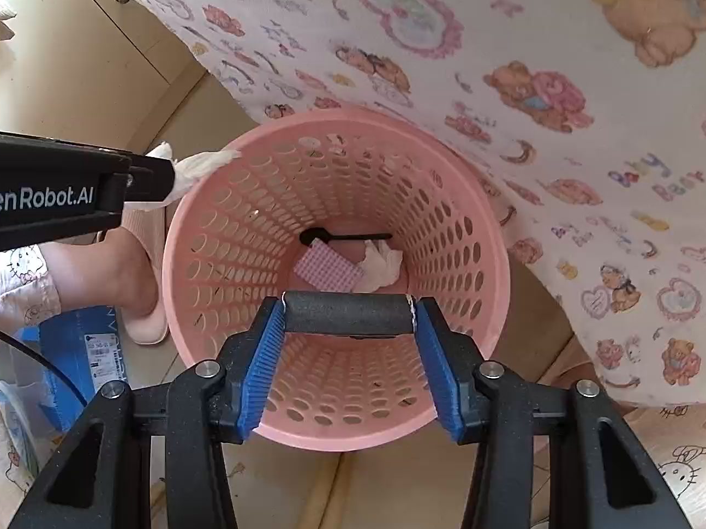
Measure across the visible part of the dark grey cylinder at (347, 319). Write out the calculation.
True size ≈ 1.7 cm
Opposite edges: (347, 336), (348, 293)
Apparent size = √((348 - 347)² + (336 - 293)²) = 43 px
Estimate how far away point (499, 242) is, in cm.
20.9
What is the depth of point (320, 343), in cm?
39.2
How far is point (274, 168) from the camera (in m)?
0.276
